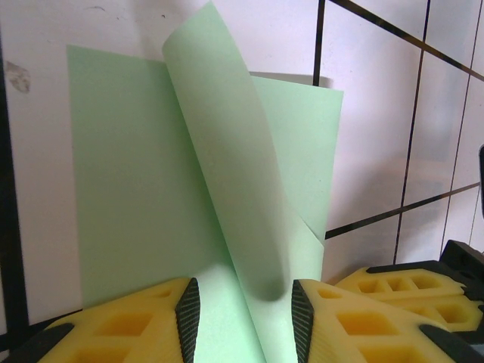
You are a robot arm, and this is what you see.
How far is the fingertip position from the green paper sheet located at column 262, row 135? Round it.
approximately 5 centimetres
